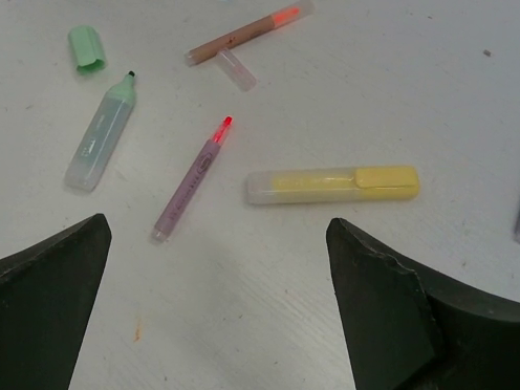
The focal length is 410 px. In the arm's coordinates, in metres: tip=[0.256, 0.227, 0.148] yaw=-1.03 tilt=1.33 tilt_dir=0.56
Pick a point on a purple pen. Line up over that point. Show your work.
Purple pen: at (174, 210)
Spot straight below the gripper: (233, 293)
Offset right in the picture ≈ -0.041 m
Offset up in the picture ≈ 0.054 m
Picture right, in the arm's axes = (cos(yaw), sin(yaw)) = (cos(-1.03), sin(-1.03)) = (0.515, -0.857)
Picture up, in the arm's axes = (-sin(yaw), cos(yaw)) = (0.857, 0.515)
Move = offset right × picture right + offset up × picture up = -0.041 × (0.515, -0.857) + 0.054 × (0.857, 0.515) = (0.025, 0.063) m
New position = tip + move = (0.256, 0.227) + (0.025, 0.063) = (0.281, 0.290) m
Length of the move = √(0.025² + 0.063²) = 0.068 m
Lined up before the move (within 0.02 m)? 0.068 ≥ 0.02, so no
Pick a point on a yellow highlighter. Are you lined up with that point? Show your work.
Yellow highlighter: at (386, 181)
Spot straight below the gripper: (233, 293)
Offset right in the picture ≈ 0.103 m
Offset up in the picture ≈ 0.071 m
Picture right, in the arm's axes = (cos(yaw), sin(yaw)) = (cos(-1.03), sin(-1.03)) = (0.515, -0.857)
Picture up, in the arm's axes = (-sin(yaw), cos(yaw)) = (0.857, 0.515)
Move = offset right × picture right + offset up × picture up = 0.103 × (0.515, -0.857) + 0.071 × (0.857, 0.515) = (0.114, -0.052) m
New position = tip + move = (0.256, 0.227) + (0.114, -0.052) = (0.370, 0.175) m
Length of the move = √(0.114² + (-0.052)²) = 0.125 m
Lined up (within 0.02 m)? 0.125 ≥ 0.02, so no
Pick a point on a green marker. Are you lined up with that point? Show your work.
Green marker: at (98, 145)
Spot straight below the gripper: (233, 293)
Offset right in the picture ≈ -0.101 m
Offset up in the picture ≈ 0.104 m
Picture right, in the arm's axes = (cos(yaw), sin(yaw)) = (cos(-1.03), sin(-1.03)) = (0.515, -0.857)
Picture up, in the arm's axes = (-sin(yaw), cos(yaw)) = (0.857, 0.515)
Move = offset right × picture right + offset up × picture up = -0.101 × (0.515, -0.857) + 0.104 × (0.857, 0.515) = (0.037, 0.140) m
New position = tip + move = (0.256, 0.227) + (0.037, 0.140) = (0.293, 0.367) m
Length of the move = √(0.037² + 0.140²) = 0.145 m
Lined up (within 0.02 m)? 0.145 ≥ 0.02, so no
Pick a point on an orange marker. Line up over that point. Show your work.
Orange marker: at (300, 8)
Spot straight below the gripper: (233, 293)
Offset right in the picture ≈ 0.056 m
Offset up in the picture ≈ 0.241 m
Picture right, in the arm's axes = (cos(yaw), sin(yaw)) = (cos(-1.03), sin(-1.03)) = (0.515, -0.857)
Picture up, in the arm's axes = (-sin(yaw), cos(yaw)) = (0.857, 0.515)
Move = offset right × picture right + offset up × picture up = 0.056 × (0.515, -0.857) + 0.241 × (0.857, 0.515) = (0.235, 0.076) m
New position = tip + move = (0.256, 0.227) + (0.235, 0.076) = (0.491, 0.303) m
Length of the move = √(0.235² + 0.076²) = 0.247 m
Lined up before the move (within 0.02 m)? 0.247 ≥ 0.02, so no
